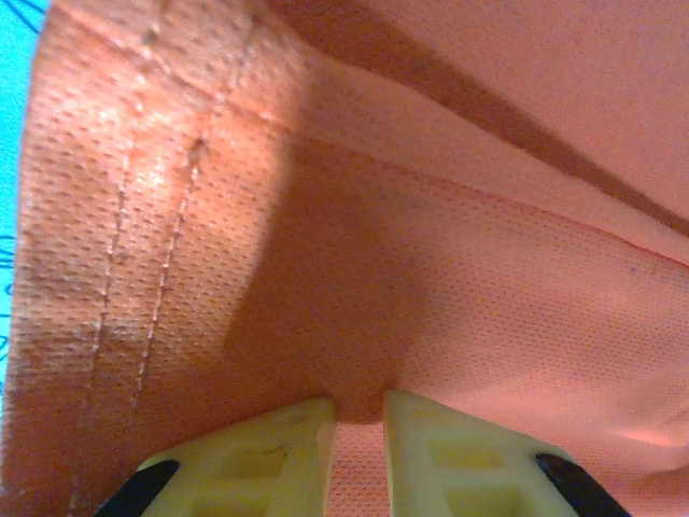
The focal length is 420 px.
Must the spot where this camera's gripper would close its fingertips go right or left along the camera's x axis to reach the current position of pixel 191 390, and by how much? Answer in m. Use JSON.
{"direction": "left", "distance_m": 0.032}

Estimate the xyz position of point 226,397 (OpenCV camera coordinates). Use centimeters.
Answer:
(-2.4, 2.7, 8.3)

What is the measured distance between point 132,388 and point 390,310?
51 millimetres

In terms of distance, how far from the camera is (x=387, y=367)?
0.300 feet

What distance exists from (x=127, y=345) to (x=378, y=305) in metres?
0.047

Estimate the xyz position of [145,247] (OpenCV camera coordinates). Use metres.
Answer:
(-0.032, -0.002, 0.067)

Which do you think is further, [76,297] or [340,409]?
[340,409]

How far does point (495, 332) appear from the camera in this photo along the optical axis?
0.097 m

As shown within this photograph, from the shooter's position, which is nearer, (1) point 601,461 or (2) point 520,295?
(2) point 520,295

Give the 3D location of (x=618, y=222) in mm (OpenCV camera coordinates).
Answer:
(67, -9, 103)

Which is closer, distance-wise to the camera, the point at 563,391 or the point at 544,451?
the point at 544,451

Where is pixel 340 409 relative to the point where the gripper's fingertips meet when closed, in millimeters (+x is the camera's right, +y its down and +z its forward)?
(-3, -1, -2)

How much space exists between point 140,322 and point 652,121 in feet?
0.387

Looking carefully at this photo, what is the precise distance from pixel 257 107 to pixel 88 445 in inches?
2.68

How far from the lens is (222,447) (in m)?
0.069

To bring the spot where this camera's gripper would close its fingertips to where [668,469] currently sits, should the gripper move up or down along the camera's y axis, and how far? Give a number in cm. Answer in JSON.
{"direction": "down", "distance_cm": 4.2}

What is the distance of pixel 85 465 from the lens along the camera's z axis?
78 millimetres

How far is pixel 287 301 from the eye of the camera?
0.262 feet

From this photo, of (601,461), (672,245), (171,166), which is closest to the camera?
(171,166)

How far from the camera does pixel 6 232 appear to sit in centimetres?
5.9

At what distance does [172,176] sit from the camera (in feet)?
0.212

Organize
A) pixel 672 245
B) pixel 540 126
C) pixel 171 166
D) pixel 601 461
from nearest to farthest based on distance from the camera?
pixel 171 166, pixel 540 126, pixel 672 245, pixel 601 461

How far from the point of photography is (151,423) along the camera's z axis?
79 millimetres

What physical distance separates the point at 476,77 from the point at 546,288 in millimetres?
51

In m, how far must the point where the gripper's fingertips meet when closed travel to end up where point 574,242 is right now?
0.064

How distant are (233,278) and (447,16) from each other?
0.059 meters

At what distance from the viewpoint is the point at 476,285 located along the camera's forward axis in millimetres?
91
